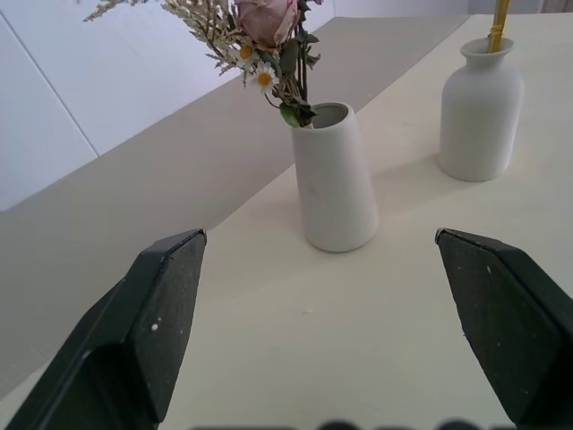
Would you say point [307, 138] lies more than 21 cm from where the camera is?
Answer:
yep
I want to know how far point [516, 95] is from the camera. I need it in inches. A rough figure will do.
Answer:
13 in
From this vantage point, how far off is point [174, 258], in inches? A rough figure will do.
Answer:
3 in
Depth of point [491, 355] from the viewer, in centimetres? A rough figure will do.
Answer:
8 cm
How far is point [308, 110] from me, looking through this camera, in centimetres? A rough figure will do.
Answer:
28 cm
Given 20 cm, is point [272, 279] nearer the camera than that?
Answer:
nope
